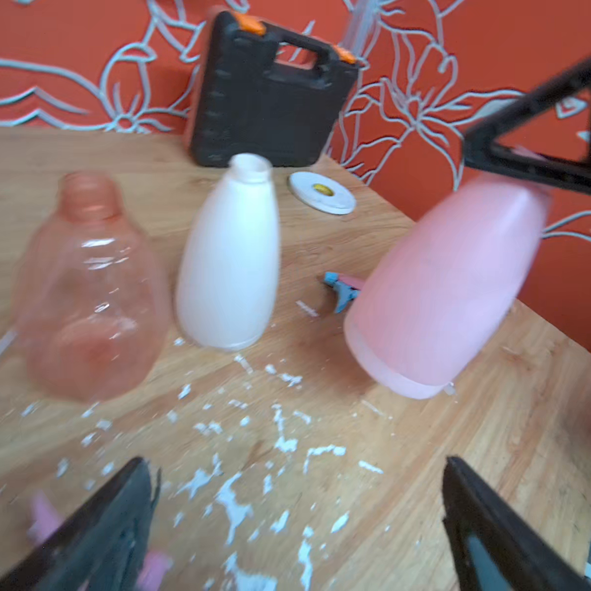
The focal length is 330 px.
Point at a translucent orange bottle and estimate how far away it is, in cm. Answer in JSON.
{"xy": [92, 312], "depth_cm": 18.2}
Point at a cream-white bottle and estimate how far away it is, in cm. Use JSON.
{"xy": [226, 288], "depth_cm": 24.3}
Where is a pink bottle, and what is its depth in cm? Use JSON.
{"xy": [440, 290], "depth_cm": 19.1}
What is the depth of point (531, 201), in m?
0.18
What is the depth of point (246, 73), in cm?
44.2
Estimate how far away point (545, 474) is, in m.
0.30
